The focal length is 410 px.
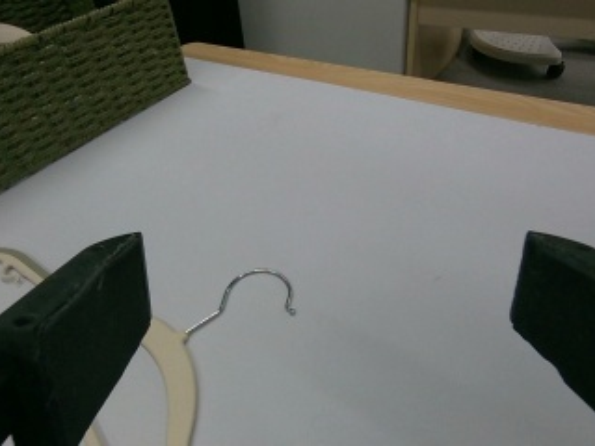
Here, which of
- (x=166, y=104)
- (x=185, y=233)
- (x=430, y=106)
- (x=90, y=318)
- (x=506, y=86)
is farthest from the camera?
(x=506, y=86)

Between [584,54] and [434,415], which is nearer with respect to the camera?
[434,415]

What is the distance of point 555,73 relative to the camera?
163.6 cm

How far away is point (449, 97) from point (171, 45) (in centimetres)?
34.8

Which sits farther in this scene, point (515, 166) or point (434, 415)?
point (515, 166)

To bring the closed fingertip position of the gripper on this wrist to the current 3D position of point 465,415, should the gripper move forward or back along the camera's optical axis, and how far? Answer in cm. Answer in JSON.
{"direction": "forward", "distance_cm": 9.4}

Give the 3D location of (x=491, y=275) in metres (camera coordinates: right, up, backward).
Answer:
(0.128, -0.035, -0.267)

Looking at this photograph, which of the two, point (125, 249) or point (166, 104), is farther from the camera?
point (166, 104)

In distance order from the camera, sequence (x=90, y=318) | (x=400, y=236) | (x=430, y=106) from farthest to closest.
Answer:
(x=430, y=106) > (x=400, y=236) > (x=90, y=318)

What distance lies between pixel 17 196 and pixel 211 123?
8.30 inches

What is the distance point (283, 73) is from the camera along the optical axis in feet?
1.890

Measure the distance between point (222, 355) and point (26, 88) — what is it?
342 millimetres

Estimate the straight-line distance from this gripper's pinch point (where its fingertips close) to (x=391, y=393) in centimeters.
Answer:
14.4

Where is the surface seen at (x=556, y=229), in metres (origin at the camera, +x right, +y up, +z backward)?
(0.185, -0.005, -0.289)

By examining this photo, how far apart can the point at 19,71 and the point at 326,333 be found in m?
0.383

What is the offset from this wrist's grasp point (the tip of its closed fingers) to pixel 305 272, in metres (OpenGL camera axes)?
(-0.002, -0.028, -0.175)

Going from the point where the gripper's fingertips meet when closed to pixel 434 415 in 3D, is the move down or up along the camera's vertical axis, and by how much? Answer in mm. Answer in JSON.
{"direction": "down", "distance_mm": 93}

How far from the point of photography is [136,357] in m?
0.252

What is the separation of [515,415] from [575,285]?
165 millimetres

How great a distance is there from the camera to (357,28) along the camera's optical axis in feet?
4.921

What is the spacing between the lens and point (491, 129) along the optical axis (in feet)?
1.271

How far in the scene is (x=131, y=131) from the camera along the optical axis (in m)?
0.472

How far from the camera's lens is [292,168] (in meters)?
0.381

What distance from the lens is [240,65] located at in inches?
23.96

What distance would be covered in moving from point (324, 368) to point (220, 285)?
3.84 inches

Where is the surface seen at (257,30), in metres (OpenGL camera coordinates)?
(-0.175, 0.842, -1.758)

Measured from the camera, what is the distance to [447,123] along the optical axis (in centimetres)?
40.4
